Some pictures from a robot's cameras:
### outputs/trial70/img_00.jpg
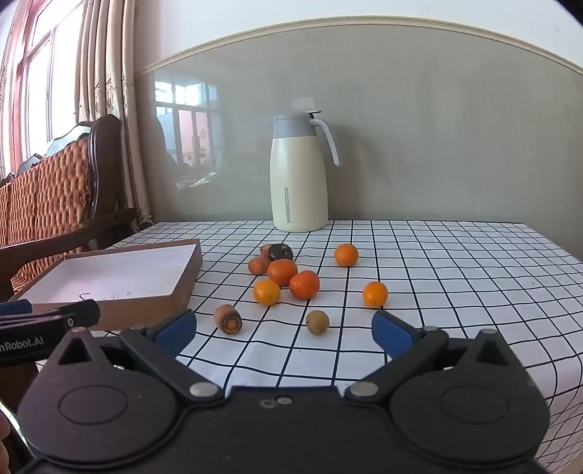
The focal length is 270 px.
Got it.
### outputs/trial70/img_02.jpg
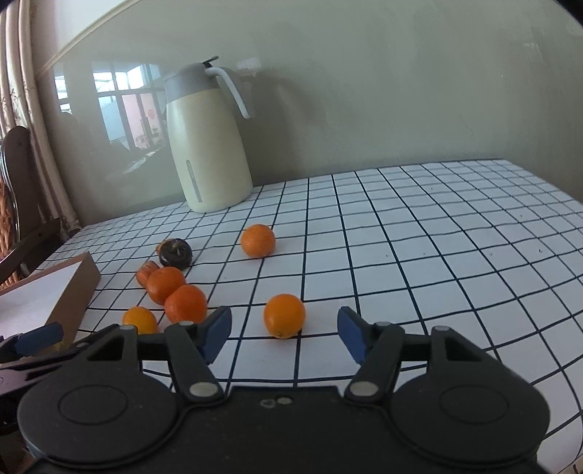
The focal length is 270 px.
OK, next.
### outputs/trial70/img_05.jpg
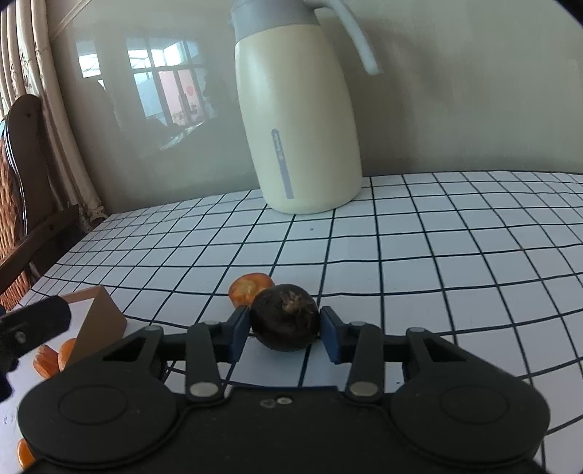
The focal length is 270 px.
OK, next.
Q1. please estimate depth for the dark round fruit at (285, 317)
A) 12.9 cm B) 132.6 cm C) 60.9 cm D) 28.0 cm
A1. A

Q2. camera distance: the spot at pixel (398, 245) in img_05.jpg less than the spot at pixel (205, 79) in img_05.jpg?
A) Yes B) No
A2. A

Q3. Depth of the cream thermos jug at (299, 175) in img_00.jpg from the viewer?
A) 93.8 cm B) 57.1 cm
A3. B

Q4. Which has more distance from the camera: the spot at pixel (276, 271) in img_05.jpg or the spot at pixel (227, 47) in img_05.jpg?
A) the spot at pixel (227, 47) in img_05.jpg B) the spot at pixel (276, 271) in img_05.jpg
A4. A

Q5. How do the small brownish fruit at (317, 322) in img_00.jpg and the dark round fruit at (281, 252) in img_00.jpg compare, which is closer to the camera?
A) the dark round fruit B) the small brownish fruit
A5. B

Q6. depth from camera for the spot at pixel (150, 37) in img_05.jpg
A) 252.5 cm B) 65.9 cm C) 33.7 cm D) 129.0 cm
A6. C

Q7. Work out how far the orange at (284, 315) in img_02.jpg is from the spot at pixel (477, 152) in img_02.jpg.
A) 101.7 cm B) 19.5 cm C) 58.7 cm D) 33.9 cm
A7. C

